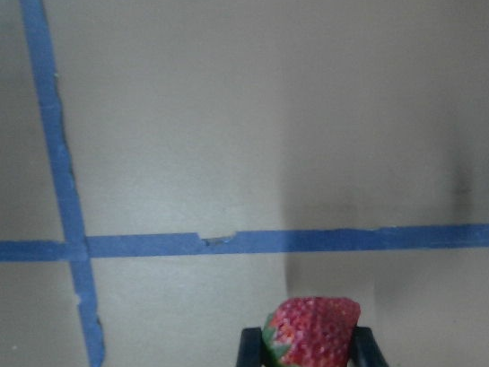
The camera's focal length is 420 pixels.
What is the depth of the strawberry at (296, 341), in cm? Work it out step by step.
Physical size ≈ 2.9 cm
Edge pixels: (263, 333), (348, 354)
Size in pixels = sqrt((348 - 263)^2 + (354 - 333)^2) = 88 px
Depth = focal length * physical size / size in pixels = 420 * 2.9 / 88 = 13.8 cm
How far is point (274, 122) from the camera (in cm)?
16.1
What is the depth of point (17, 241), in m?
0.183
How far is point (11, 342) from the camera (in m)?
0.196
